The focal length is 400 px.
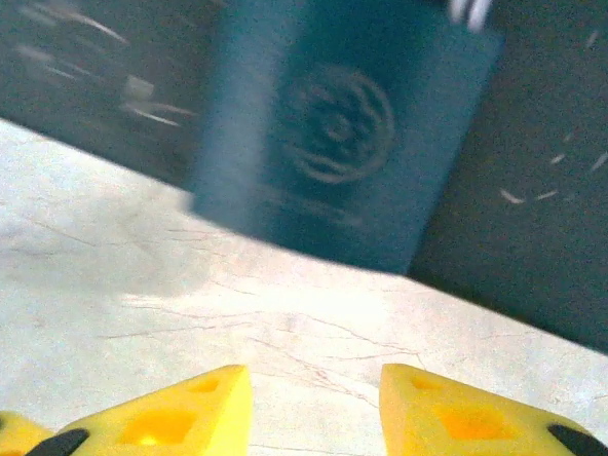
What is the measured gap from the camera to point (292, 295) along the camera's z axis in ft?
0.629

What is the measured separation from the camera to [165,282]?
0.632 ft

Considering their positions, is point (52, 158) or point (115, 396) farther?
point (115, 396)

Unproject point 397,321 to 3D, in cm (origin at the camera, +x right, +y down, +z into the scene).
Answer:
(4.5, 4.5, 19.4)

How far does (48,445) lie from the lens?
0.060 meters

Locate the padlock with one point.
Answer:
(333,129)

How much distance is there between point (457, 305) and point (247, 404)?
13.1 cm

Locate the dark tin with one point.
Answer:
(538, 222)

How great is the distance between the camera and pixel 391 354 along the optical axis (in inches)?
7.85

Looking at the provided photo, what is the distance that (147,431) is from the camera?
0.072 meters

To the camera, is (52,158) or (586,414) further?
(586,414)

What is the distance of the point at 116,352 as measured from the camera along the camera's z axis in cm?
20.6

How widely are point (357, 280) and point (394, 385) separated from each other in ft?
0.363

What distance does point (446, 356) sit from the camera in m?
0.199

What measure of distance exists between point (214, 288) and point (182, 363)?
48 millimetres

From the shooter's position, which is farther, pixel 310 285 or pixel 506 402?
pixel 310 285

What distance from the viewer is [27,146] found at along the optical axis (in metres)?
0.175

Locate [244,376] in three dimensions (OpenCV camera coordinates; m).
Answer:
(-0.013, 0.033, 0.088)

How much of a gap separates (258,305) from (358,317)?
0.049m
